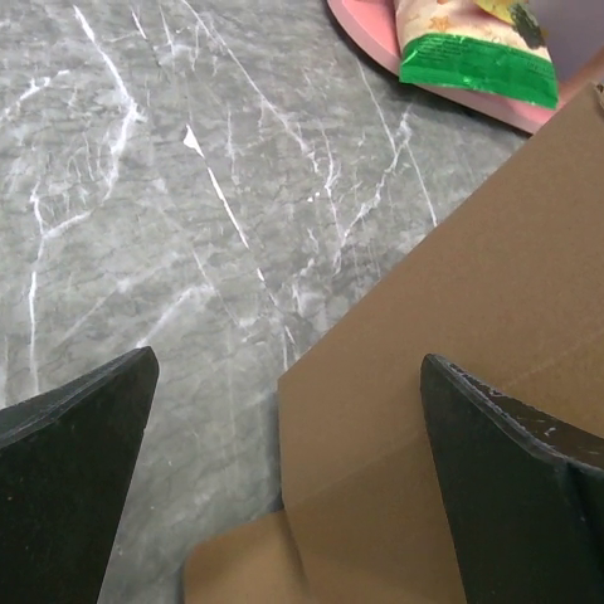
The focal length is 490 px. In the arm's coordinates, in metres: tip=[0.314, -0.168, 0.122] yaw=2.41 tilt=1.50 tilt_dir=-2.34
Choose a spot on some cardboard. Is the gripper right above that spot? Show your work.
Cardboard: pixel (563, 283)
Where the gripper would land: (183, 459)
Error right in the picture ≈ 0.046 m
Error up in the picture ≈ 0.005 m
Picture right, in the arm's axes = (cos(yaw), sin(yaw)) = (cos(2.41), sin(2.41)) = (-0.744, 0.668)
Picture up, in the arm's axes = (-sin(yaw), cos(yaw)) = (-0.668, -0.744)
Move = error right × picture right + error up × picture up = 0.046 × (-0.744, 0.668) + 0.005 × (-0.668, -0.744) = (-0.038, 0.027) m
Target = tip + move = (0.314, -0.168) + (-0.038, 0.027) = (0.276, -0.141) m
Distance to move = √((-0.038)² + 0.027²) = 0.047 m
Lined up (within 0.02 m)? 0.047 ≥ 0.02, so no
